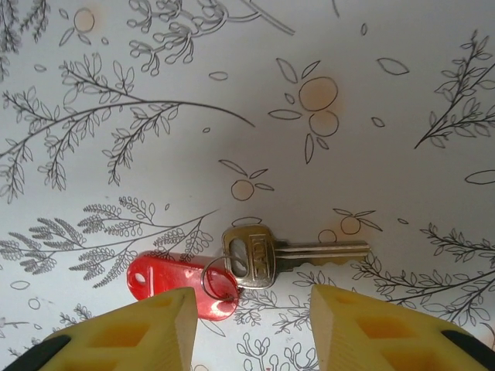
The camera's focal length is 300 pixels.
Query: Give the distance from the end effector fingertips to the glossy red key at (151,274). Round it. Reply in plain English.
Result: Measured at the fingertips, my distance to the glossy red key at (151,274) is 5cm.
